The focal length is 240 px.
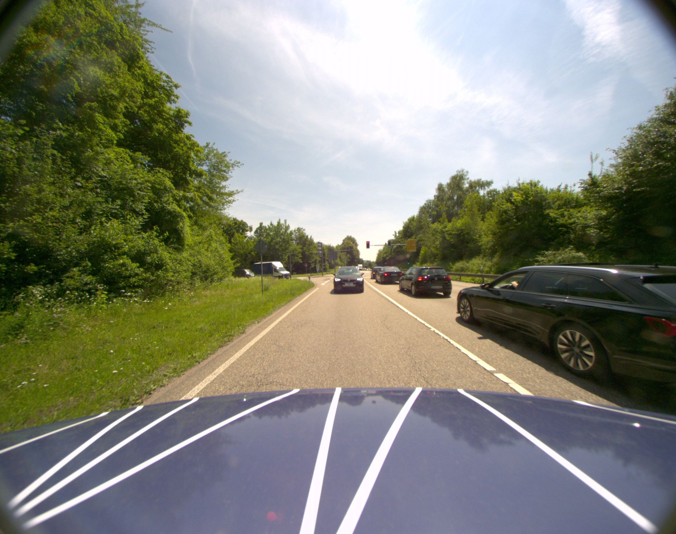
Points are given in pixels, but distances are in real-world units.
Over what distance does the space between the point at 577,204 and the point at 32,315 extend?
2698 cm

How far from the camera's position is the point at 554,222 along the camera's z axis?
17.3m

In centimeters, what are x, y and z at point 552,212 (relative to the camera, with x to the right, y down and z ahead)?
(1555, -415, 1732)

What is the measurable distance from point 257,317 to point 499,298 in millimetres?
6795

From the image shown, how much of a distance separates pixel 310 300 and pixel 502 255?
20757 millimetres

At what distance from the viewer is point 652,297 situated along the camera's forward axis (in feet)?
8.68

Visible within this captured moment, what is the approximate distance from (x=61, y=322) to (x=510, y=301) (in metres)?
9.63

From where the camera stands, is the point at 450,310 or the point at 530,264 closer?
the point at 450,310

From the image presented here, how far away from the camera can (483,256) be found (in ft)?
86.8

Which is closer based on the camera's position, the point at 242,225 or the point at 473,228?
the point at 473,228

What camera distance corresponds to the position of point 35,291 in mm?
5594

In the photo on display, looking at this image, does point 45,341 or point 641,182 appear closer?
point 45,341

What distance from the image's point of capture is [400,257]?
71874 millimetres

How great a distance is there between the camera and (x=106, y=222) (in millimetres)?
8325

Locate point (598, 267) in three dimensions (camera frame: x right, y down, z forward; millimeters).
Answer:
(13955, -117, 12765)

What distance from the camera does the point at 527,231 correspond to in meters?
18.6

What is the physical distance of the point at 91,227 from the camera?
7.16 m

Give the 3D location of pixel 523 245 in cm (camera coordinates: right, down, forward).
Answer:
(1491, -198, 1927)

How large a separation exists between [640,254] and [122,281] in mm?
22409

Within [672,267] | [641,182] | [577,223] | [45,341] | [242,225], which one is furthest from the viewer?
[242,225]

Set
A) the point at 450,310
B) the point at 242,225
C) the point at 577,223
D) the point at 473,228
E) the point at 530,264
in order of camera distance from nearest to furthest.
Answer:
1. the point at 450,310
2. the point at 577,223
3. the point at 530,264
4. the point at 473,228
5. the point at 242,225

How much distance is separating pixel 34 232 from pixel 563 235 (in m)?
24.7

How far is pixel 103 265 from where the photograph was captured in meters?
7.18
